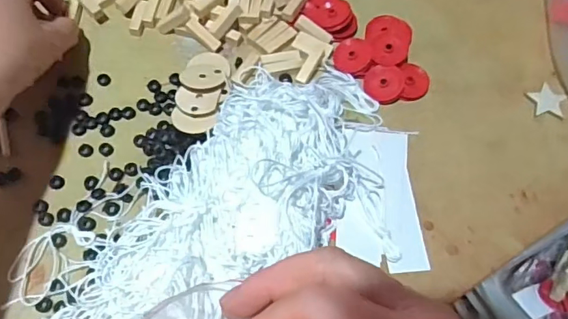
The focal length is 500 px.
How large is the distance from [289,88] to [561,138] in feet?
0.646

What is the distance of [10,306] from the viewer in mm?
304

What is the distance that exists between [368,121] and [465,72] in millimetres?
87

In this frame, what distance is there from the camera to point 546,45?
1.342 feet

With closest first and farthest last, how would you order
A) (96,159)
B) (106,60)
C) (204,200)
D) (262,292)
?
(262,292) → (204,200) → (96,159) → (106,60)

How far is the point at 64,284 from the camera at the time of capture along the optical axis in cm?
31.1

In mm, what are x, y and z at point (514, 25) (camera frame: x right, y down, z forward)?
(179, -104, 419)

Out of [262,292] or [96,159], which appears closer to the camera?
[262,292]

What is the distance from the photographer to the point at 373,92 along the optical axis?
383 mm

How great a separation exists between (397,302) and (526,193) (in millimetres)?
205

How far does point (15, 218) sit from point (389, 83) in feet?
0.950

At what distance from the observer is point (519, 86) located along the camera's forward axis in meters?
0.394

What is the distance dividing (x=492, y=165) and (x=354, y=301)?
22.7 cm

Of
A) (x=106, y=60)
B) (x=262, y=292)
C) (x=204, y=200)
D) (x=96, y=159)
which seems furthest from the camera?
(x=106, y=60)

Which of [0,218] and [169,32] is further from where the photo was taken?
[169,32]

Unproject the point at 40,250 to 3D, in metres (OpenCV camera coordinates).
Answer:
(-0.165, 0.062, 0.320)

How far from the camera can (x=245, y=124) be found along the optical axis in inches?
12.82

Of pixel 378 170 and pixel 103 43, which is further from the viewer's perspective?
pixel 103 43

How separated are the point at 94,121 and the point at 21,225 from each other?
0.092 m

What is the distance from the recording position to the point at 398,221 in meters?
0.343

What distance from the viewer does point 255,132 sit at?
1.052 ft

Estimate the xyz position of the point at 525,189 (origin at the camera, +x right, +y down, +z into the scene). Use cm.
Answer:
(16.3, 2.2, 35.6)

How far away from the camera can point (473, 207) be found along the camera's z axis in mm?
351
